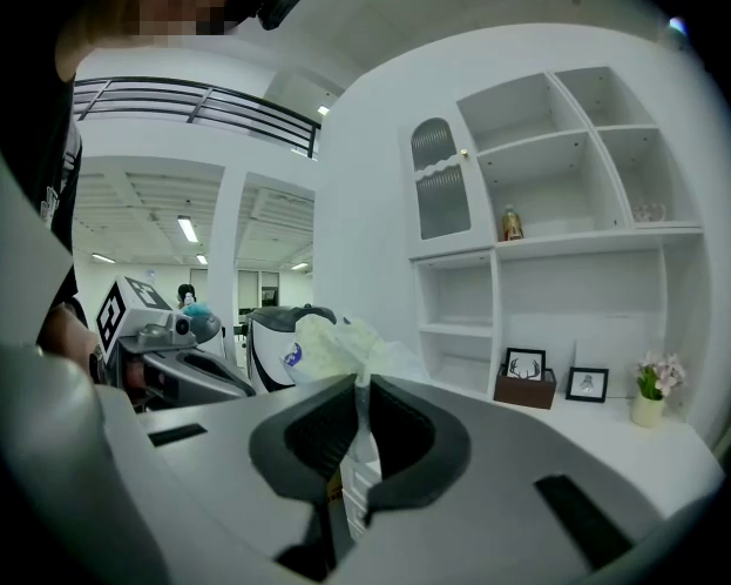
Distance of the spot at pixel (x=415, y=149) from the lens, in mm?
598 mm
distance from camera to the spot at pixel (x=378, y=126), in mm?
1101 mm
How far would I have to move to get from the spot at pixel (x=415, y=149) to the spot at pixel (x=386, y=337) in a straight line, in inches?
39.0 in
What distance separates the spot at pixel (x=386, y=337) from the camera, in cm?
106.8 cm
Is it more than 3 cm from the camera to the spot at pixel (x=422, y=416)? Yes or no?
Yes
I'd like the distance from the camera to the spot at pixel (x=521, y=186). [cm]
50.2 cm
